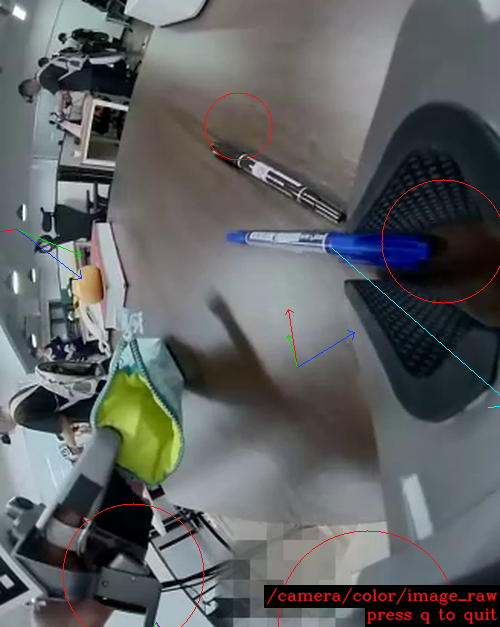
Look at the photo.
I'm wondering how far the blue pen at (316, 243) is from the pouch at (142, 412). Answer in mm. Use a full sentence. A straight line from the pouch at (142, 412) to the blue pen at (316, 243) would be 211 mm long.
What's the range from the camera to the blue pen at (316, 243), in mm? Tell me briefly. The blue pen at (316, 243) sits 120 mm from the camera.
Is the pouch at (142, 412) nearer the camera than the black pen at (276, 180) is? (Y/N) N
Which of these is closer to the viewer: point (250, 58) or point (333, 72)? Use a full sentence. Of point (250, 58) and point (333, 72), the one in front from the camera's view is point (333, 72).
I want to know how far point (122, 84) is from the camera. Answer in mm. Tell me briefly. The distance from the camera to point (122, 84) is 1701 mm.
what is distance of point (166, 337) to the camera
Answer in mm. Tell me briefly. Point (166, 337) has a depth from the camera of 336 mm.
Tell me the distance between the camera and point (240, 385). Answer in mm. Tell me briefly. Point (240, 385) is at a depth of 217 mm.
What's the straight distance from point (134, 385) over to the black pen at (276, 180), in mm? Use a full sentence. The segment joining point (134, 385) and the black pen at (276, 180) has a length of 216 mm.
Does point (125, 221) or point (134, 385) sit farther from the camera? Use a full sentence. Of point (125, 221) and point (134, 385), the one farther from the camera is point (125, 221).
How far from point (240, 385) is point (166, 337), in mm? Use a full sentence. Measured in 3D, the distance from point (166, 337) to point (240, 385) is 167 mm.
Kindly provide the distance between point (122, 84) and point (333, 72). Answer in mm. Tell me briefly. The 3D distance between point (122, 84) and point (333, 72) comes to 3523 mm.
